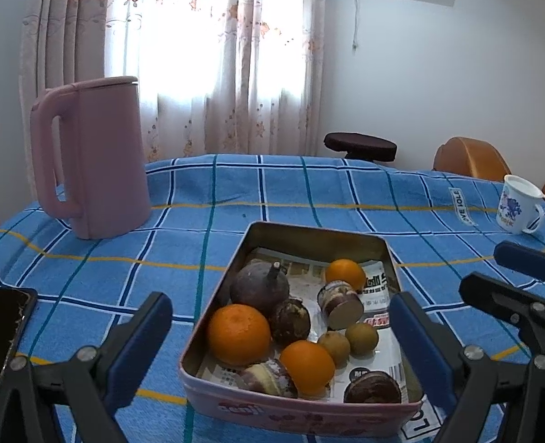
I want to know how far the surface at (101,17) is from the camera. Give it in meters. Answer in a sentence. The surface at (101,17) lies at roughly 0.628 meters from the camera.
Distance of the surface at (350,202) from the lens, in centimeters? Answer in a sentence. In this image, the depth of the surface at (350,202) is roughly 45.2 centimeters.
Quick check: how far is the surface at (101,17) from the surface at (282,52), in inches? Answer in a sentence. The surface at (101,17) and the surface at (282,52) sit about 57.1 inches from each other.
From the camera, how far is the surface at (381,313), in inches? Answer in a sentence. The surface at (381,313) appears at a camera distance of 9.4 inches.
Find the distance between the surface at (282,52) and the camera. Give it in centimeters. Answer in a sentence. Relative to the camera, the surface at (282,52) sits at a depth of 179.2 centimeters.
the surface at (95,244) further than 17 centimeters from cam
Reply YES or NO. YES
